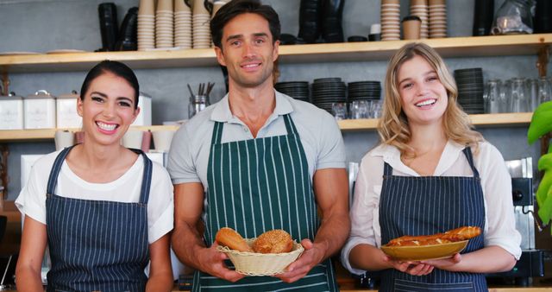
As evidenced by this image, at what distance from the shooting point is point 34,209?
2.09 m

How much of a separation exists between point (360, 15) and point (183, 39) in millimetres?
1067

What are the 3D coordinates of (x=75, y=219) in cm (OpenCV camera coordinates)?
(-58, 21, 207)

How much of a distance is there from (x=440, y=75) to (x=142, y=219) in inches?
39.1

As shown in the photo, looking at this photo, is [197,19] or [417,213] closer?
[417,213]

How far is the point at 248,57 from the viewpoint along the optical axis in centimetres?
212

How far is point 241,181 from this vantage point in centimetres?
219

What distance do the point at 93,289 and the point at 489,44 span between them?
8.10 feet

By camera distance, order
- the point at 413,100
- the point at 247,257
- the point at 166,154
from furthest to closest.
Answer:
1. the point at 166,154
2. the point at 413,100
3. the point at 247,257

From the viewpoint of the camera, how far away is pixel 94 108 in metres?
2.09

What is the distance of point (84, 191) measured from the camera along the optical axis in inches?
83.2

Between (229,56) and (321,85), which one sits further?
(321,85)

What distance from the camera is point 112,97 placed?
82.6 inches

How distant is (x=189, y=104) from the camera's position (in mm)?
3953

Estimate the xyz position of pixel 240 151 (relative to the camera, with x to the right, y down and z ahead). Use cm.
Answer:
(-11, 2, 221)

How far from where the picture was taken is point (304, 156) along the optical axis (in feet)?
7.22

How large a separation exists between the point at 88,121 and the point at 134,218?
0.31 meters

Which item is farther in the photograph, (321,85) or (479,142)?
(321,85)

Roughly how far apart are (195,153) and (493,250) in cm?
94

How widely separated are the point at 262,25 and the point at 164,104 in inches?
87.0

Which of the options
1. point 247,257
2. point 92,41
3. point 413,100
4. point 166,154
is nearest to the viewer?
point 247,257

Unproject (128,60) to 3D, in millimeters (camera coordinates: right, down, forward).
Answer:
(-810, -468, 3934)

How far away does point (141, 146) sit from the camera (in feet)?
12.3
